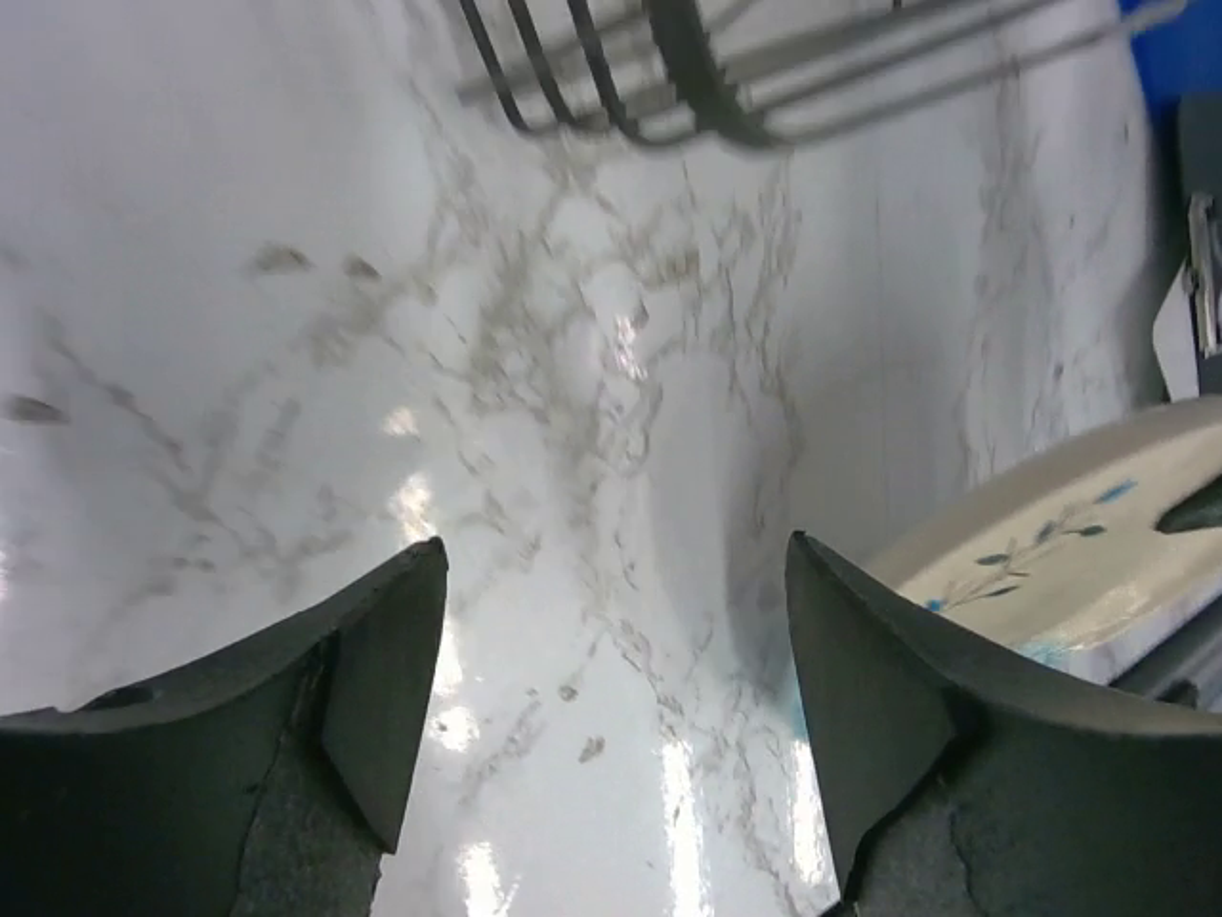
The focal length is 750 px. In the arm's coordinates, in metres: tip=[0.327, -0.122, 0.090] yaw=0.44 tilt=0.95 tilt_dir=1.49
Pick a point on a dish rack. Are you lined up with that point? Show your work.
Dish rack: at (642, 71)
Where the gripper would land, going straight down: (452, 502)
Error right in the picture ~ 0.066 m
Error up in the picture ~ 0.135 m
Picture right, in the arm's axes = (cos(yaw), sin(yaw)) = (cos(0.44), sin(0.44)) = (0.905, 0.426)
Picture up, in the arm's axes = (-sin(yaw), cos(yaw)) = (-0.426, 0.905)
Move = error right * picture right + error up * picture up = 0.066 * (0.905, 0.426) + 0.135 * (-0.426, 0.905) = (0.002, 0.150) m
Goal = tip + move = (0.327, -0.122) + (0.002, 0.150) = (0.329, 0.028) m
Length of the move = sqrt(0.002**2 + 0.150**2) = 0.150 m
Lined up (within 0.02 m)? 0.150 >= 0.02, so no
